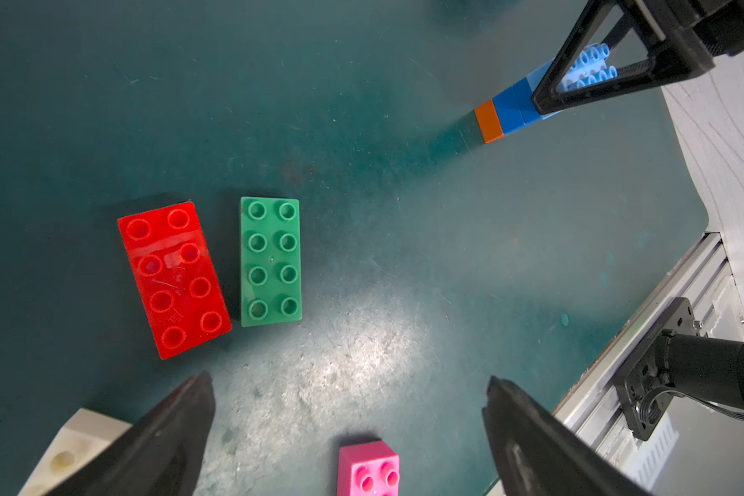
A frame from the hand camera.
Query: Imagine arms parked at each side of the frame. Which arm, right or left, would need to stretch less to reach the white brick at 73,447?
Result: Left
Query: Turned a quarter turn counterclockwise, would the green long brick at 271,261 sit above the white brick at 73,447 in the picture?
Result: Yes
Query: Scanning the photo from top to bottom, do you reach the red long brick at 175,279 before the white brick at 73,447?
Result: Yes
